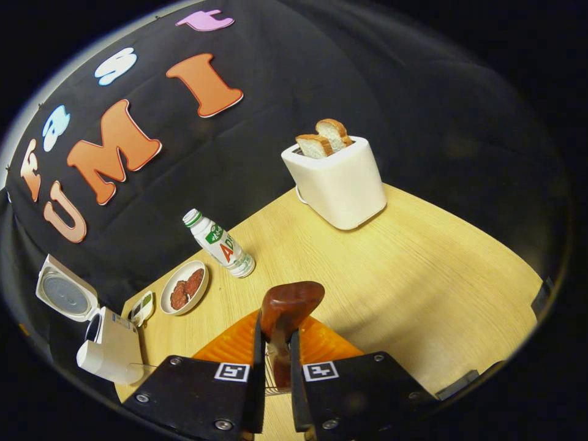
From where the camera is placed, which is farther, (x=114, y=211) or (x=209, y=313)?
(x=114, y=211)

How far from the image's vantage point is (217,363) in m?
0.060

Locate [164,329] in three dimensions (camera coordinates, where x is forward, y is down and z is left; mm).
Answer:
(367, 336, 341)

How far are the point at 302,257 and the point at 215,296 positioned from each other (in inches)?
9.14

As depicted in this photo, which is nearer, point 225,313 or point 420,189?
point 225,313

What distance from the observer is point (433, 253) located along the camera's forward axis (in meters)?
0.234

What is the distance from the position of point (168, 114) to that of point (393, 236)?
2.350 feet

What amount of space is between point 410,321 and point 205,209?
67.8 centimetres

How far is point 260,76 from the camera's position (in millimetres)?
480

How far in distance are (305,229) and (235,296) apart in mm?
229

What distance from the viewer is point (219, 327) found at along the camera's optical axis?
0.317 meters

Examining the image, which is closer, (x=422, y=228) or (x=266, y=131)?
(x=422, y=228)

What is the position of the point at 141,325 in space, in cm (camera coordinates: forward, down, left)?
(41.5, 40.0, 49.5)

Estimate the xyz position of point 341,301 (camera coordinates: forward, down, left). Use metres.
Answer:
(0.259, 0.131, -0.072)

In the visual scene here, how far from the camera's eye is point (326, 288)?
0.965ft

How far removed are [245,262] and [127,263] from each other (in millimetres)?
639

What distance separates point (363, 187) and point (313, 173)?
84mm

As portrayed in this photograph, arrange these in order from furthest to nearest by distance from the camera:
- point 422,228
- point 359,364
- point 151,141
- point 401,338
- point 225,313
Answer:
point 151,141
point 225,313
point 422,228
point 401,338
point 359,364

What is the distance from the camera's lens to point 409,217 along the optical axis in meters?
0.313

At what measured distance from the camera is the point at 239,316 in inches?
12.73

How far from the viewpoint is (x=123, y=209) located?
1.691 feet

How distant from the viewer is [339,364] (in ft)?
0.209

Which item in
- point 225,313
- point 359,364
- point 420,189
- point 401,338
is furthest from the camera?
point 420,189
